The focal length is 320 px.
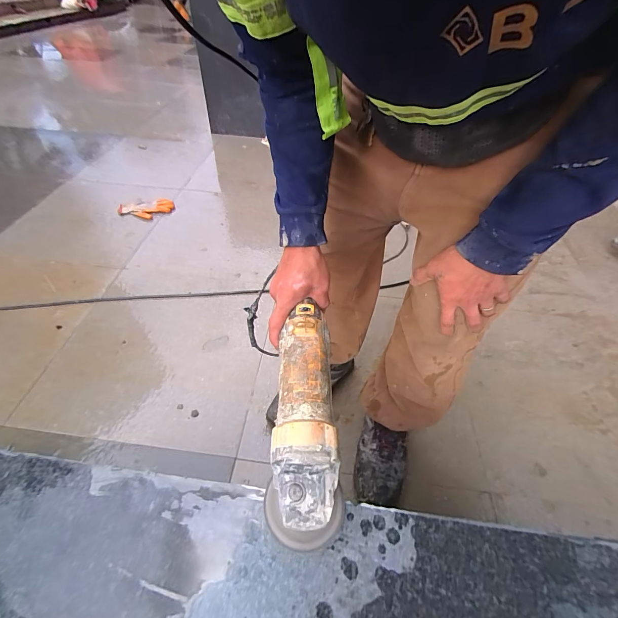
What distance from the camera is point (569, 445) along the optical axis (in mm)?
848

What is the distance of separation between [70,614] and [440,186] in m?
0.61

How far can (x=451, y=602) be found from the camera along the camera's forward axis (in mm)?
338

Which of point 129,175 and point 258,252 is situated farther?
point 129,175

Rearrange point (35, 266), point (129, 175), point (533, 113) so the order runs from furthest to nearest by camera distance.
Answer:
1. point (129, 175)
2. point (35, 266)
3. point (533, 113)

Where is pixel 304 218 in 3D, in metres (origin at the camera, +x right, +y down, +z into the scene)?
(-0.006, -0.116, 0.403)

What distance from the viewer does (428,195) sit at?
17.12 inches

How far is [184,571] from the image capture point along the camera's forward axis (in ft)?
1.12

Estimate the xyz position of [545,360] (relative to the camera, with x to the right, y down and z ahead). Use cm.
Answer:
(72.0, 15.3, 99.8)

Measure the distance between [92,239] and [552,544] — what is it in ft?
5.21

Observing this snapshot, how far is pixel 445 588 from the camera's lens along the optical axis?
1.131 ft

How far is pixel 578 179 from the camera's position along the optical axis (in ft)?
0.96

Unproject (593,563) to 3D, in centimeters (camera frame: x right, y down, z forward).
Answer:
(30.5, 27.1, 36.3)

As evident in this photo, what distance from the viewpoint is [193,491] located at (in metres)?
0.39

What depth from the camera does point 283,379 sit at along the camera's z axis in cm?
38.3

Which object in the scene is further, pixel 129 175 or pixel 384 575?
pixel 129 175

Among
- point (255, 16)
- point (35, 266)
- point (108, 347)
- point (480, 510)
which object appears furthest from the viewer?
point (35, 266)

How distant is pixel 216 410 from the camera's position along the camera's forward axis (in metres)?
0.87

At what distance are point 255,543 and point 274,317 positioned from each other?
24.9 cm

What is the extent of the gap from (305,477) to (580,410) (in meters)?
0.95

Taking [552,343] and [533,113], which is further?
[552,343]

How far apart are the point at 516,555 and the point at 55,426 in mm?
975

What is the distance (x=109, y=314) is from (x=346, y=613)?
3.393 feet
